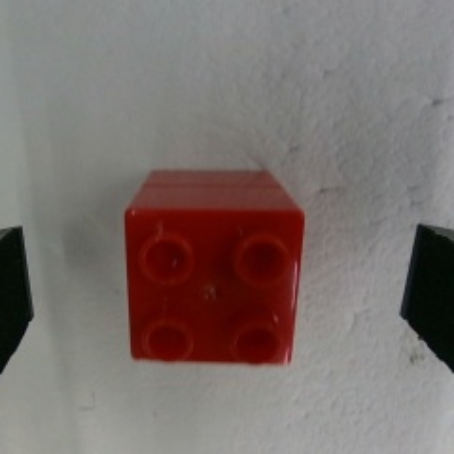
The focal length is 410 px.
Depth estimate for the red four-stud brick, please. 3.1 inches.
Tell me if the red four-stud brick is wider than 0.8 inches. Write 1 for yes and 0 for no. 1
